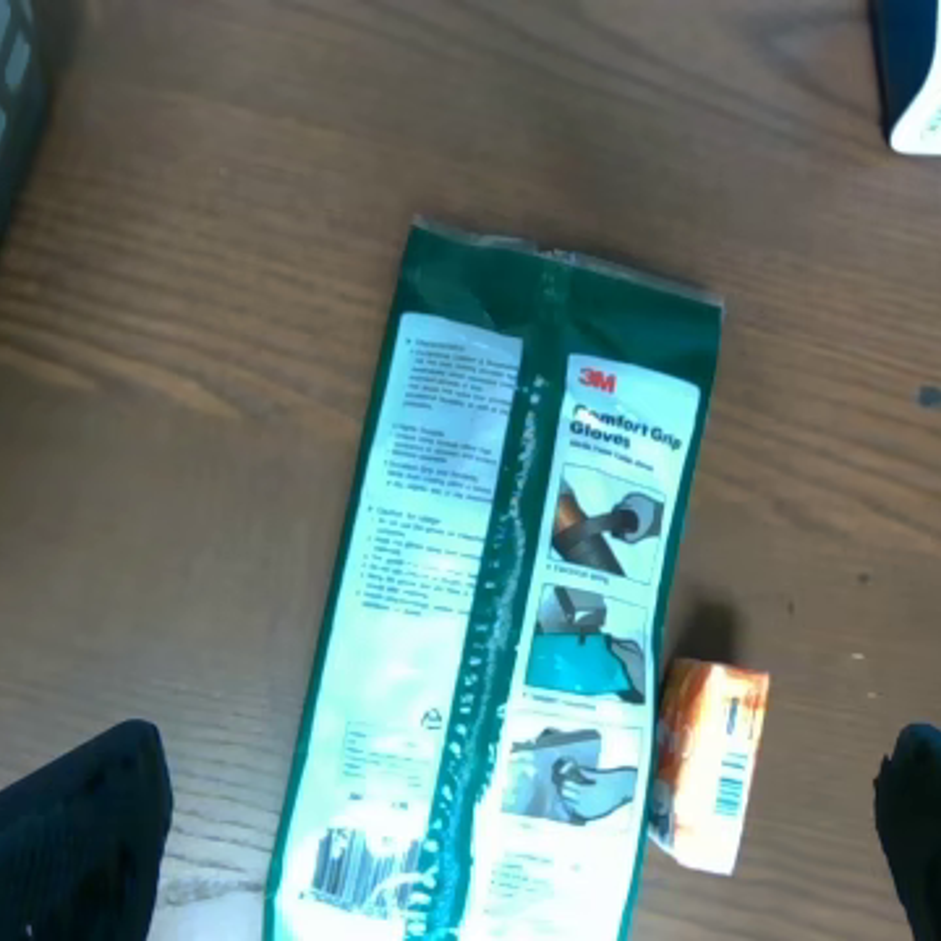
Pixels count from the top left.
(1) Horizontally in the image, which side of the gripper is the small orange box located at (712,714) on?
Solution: right
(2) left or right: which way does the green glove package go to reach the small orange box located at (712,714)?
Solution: right
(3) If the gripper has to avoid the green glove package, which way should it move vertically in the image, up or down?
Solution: up
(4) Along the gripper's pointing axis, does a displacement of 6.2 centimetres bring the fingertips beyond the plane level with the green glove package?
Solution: no
